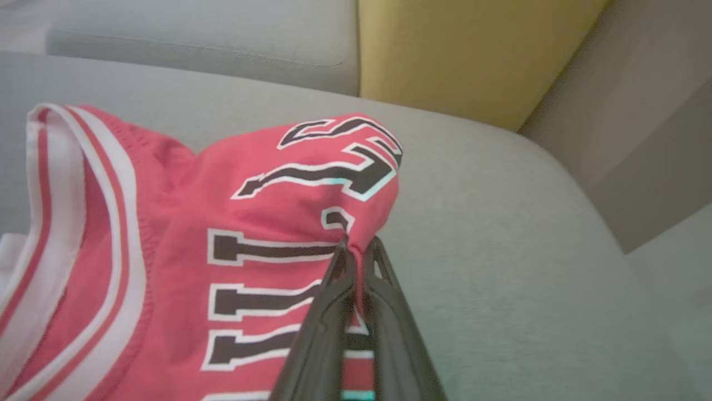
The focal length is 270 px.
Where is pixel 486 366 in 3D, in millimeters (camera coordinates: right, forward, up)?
(89, 185, -98)

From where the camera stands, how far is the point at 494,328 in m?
0.203

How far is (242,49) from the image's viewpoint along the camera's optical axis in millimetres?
468

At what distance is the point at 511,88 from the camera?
0.438m

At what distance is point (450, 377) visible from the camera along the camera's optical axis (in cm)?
17.5

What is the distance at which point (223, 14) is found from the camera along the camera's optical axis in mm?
511

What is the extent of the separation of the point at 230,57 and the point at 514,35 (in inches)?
17.64

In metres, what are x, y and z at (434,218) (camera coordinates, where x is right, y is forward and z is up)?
(0.074, 0.258, 0.004)

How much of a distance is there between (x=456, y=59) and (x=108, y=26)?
22.82 inches

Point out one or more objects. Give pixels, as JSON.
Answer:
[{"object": "garment", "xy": [167, 233]}]

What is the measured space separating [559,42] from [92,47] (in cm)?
73.7

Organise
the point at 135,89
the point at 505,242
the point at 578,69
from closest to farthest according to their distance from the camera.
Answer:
the point at 505,242, the point at 135,89, the point at 578,69

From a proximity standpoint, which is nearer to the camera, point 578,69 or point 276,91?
point 276,91

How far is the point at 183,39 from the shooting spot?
17.84 inches

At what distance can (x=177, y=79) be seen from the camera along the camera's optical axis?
328mm

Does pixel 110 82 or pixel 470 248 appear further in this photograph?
pixel 110 82

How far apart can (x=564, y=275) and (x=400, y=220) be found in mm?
160

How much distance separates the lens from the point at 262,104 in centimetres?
32.3
